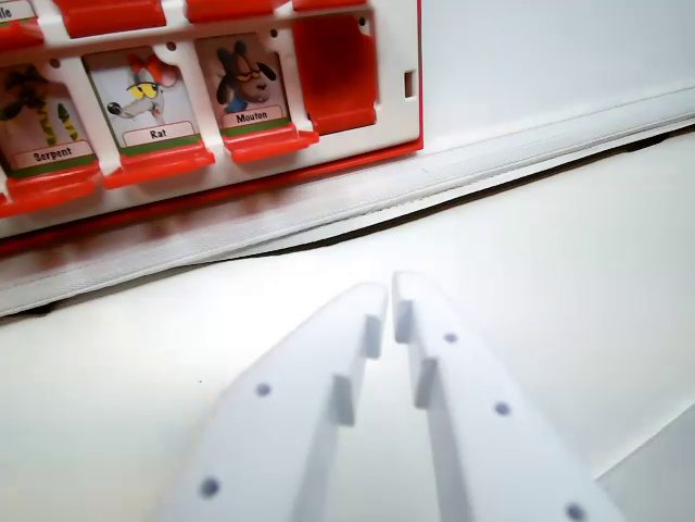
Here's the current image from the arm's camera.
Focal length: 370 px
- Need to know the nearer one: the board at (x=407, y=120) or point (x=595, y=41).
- In the comparison between the board at (x=407, y=120) and point (x=595, y=41), the closer to the camera is the board at (x=407, y=120).
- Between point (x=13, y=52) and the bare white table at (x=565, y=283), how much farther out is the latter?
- Depth-wise, the bare white table at (x=565, y=283) exceeds point (x=13, y=52) by 7.3 cm.
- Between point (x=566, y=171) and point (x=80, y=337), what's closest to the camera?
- Of point (x=566, y=171) and point (x=80, y=337), the shallower in depth is point (x=80, y=337).
